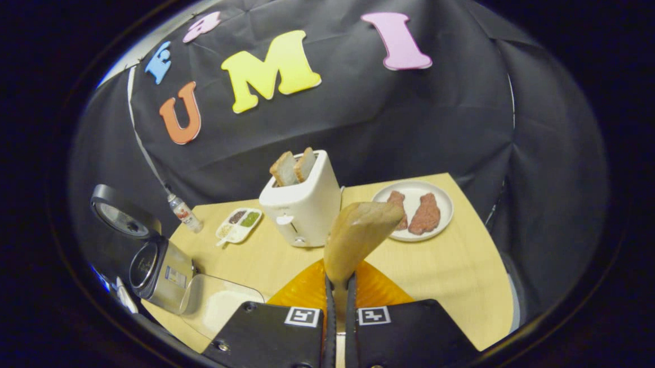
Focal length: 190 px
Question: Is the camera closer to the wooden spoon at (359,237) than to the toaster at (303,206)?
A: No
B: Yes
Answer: B

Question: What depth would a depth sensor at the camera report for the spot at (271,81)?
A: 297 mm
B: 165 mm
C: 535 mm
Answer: C

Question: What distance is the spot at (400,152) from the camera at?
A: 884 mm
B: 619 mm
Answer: B

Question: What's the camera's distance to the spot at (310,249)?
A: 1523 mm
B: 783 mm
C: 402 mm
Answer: C

